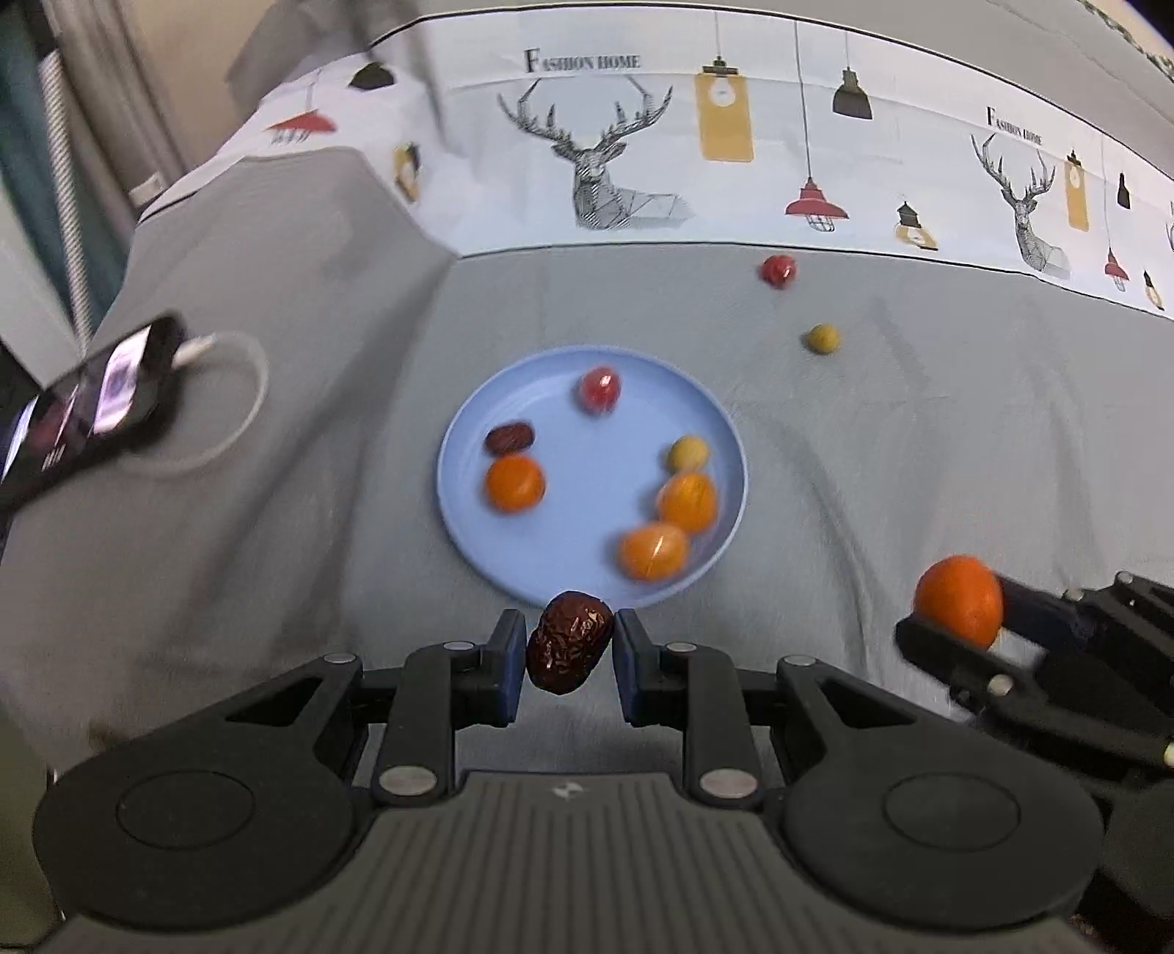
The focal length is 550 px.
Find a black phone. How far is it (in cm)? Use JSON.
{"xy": [116, 402], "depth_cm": 19.1}
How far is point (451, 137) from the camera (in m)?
0.50
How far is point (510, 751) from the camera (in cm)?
28.0
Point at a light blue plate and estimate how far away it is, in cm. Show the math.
Pixel: (605, 465)
Opposite edges: (437, 471), (747, 483)
Size in the image = √((747 - 437)² + (483 - 471)²) = 310 px
Actual size ≈ 20.0 cm
Depth = focal length · actual size / size in the image = 550 · 20.0 / 310 = 35.5 cm
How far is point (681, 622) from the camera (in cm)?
31.7
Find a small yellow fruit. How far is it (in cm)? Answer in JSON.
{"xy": [690, 452], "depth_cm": 35.3}
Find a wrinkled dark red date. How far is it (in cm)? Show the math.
Pixel: (577, 624)
Opposite edges: (543, 689), (592, 597)
Size in the image = √((592 - 543)² + (689 - 597)²) = 104 px
Actual size ≈ 2.8 cm
Depth = focal length · actual size / size in the image = 550 · 2.8 / 104 = 14.8 cm
